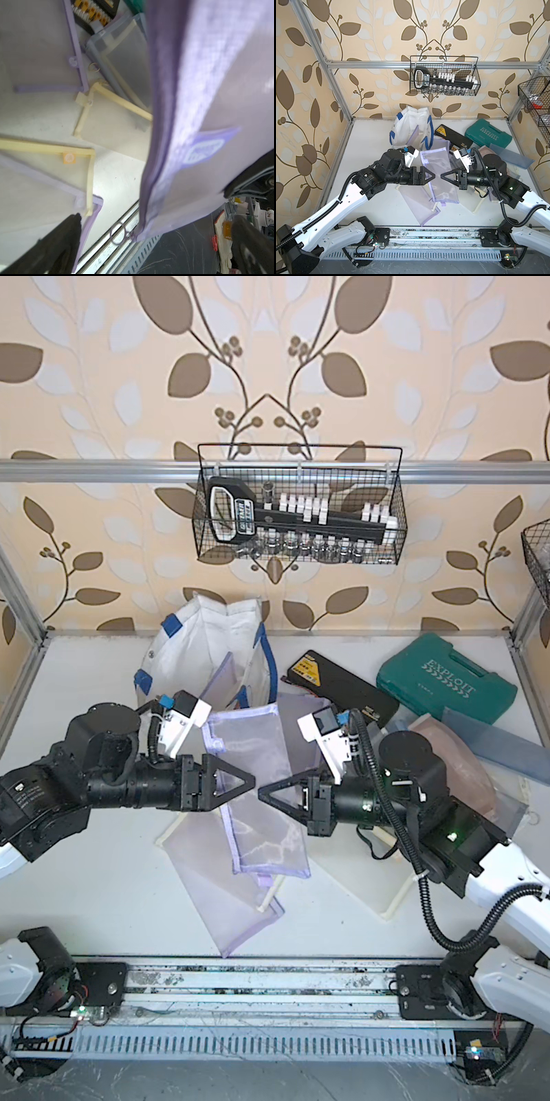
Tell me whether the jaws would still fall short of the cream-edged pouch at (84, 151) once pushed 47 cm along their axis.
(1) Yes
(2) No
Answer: (2) No
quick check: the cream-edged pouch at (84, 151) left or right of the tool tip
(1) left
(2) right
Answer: (1) left
